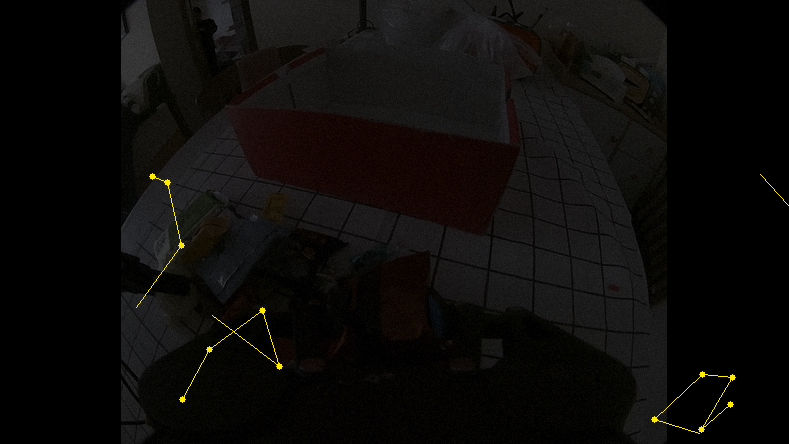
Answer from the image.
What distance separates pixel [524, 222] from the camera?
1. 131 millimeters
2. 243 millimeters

2

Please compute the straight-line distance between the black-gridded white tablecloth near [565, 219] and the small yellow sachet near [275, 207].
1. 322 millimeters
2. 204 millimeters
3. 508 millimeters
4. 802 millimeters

1

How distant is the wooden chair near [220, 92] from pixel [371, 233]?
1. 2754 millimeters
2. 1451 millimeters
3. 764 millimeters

3

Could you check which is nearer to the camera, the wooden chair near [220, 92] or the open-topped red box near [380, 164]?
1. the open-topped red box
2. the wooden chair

1

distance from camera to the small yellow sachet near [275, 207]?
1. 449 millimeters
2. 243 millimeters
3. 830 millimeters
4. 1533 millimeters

2

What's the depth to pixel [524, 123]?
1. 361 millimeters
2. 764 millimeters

1

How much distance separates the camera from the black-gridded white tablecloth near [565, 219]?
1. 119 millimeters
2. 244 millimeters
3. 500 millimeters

2

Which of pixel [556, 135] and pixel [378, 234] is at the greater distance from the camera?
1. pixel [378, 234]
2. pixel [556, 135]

2

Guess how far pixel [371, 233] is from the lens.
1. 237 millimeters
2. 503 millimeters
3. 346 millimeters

1

